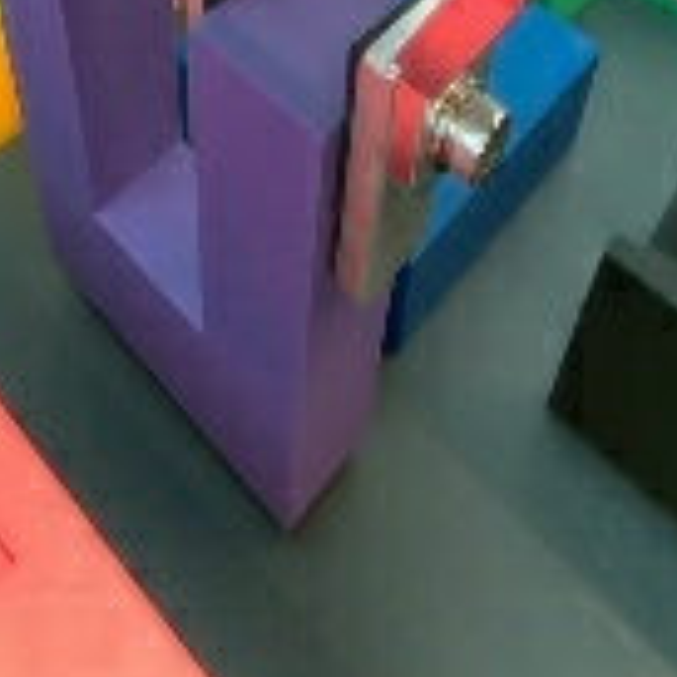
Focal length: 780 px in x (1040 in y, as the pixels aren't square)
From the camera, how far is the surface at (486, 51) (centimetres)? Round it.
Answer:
Approximately 12 centimetres.
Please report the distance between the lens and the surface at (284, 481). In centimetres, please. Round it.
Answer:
Maybe 20 centimetres.
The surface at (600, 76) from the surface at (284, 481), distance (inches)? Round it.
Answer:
7 inches or so.
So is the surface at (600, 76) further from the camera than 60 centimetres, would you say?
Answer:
No
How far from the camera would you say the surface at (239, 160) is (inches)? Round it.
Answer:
I'd estimate 6 inches.
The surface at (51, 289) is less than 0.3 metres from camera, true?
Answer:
Yes
